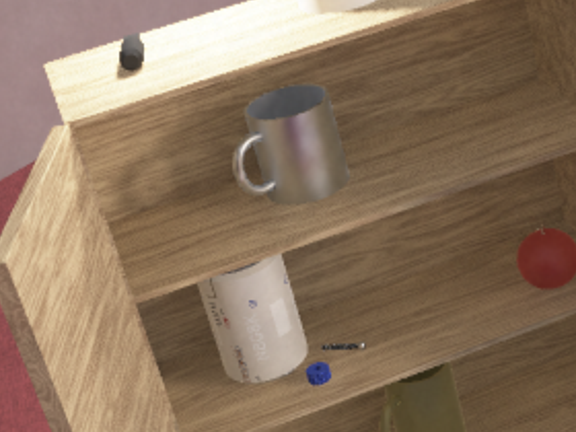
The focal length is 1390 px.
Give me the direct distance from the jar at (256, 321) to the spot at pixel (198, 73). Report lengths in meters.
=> 0.27 m
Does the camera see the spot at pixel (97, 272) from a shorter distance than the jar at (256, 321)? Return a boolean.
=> true
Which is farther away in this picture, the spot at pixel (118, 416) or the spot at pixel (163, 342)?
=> the spot at pixel (163, 342)
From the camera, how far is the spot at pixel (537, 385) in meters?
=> 1.52 m
